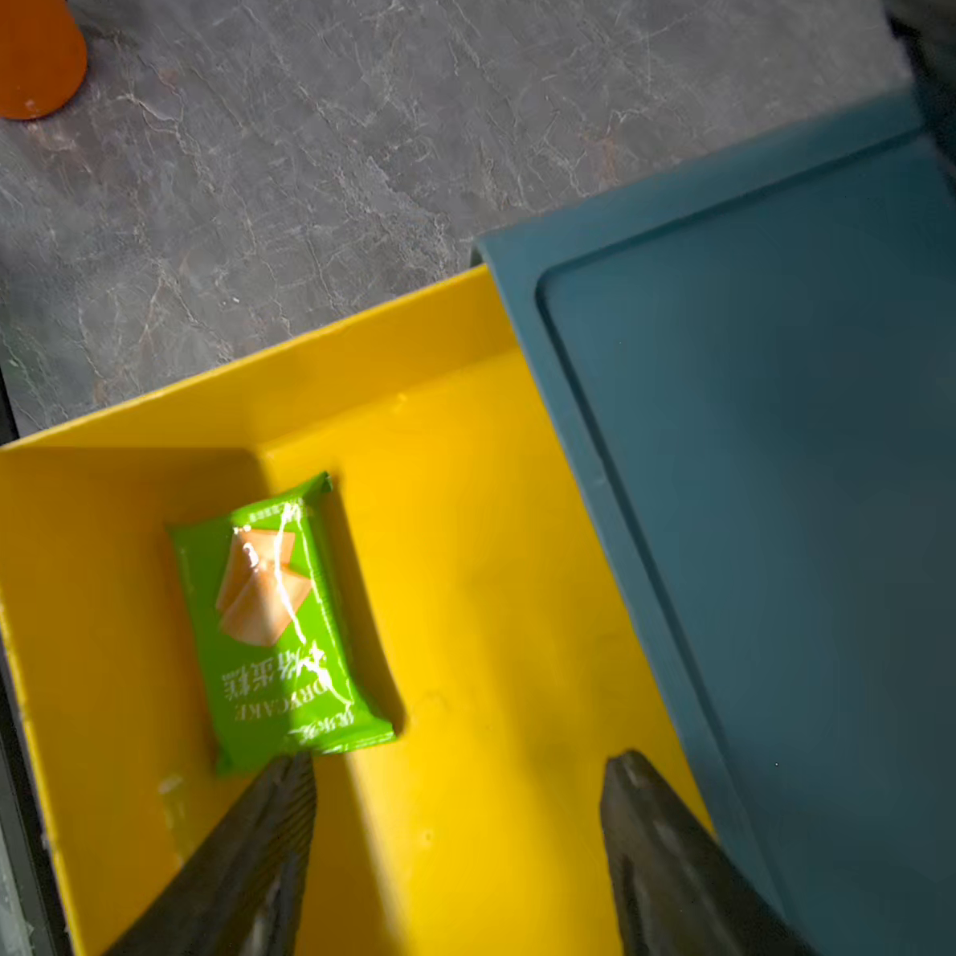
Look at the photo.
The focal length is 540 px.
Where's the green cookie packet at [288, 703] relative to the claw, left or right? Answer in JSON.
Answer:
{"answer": "left"}
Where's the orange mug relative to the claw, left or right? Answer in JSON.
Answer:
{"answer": "left"}
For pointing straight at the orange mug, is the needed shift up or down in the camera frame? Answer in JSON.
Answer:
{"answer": "up"}
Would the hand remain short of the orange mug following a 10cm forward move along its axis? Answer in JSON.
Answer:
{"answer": true}
